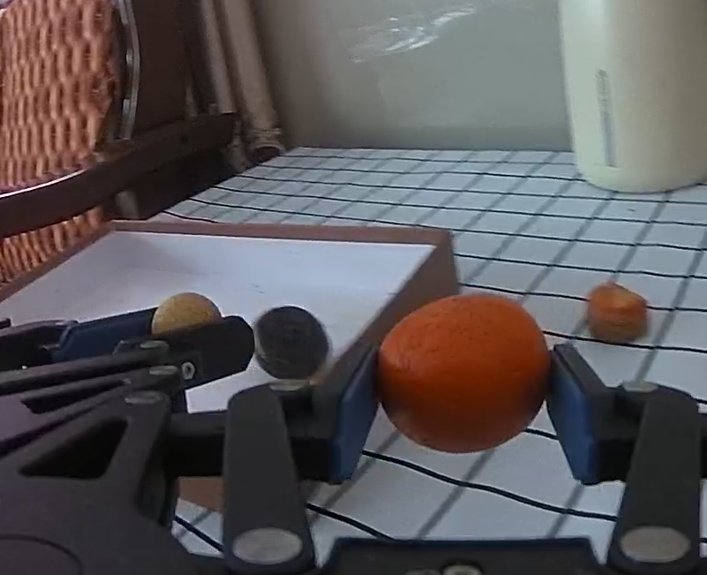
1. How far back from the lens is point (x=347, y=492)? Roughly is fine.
~11 in.
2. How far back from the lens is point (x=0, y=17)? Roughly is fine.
~43 in.
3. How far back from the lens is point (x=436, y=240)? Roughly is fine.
~16 in.
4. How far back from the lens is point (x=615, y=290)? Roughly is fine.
~13 in.
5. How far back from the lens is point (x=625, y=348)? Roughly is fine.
~13 in.
